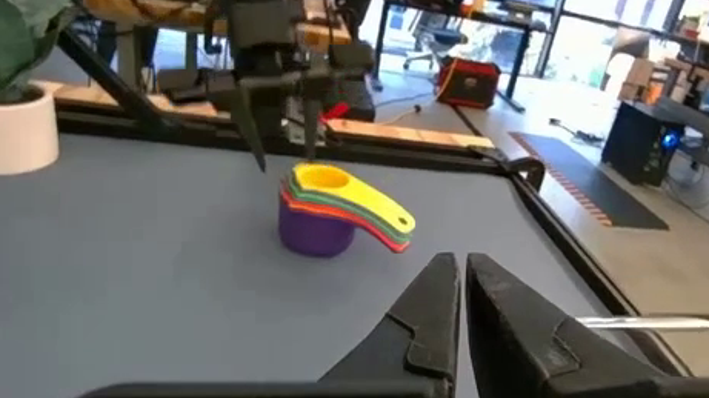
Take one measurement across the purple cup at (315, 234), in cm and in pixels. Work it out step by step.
Real size ≈ 7.1 cm
Edges: (279, 223), (348, 245)
Size in pixels = sqrt((348 - 279)^2 + (245 - 223)^2) = 72 px
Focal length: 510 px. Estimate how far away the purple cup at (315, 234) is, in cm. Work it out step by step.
Depth = focal length * real size / size in pixels = 510 * 7.1 / 72 = 50.3 cm
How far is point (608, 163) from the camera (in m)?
3.72
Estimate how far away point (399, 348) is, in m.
0.07
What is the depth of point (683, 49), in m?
3.87
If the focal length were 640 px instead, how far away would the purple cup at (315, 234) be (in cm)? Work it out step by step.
Depth = focal length * real size / size in pixels = 640 * 7.1 / 72 = 63.1 cm
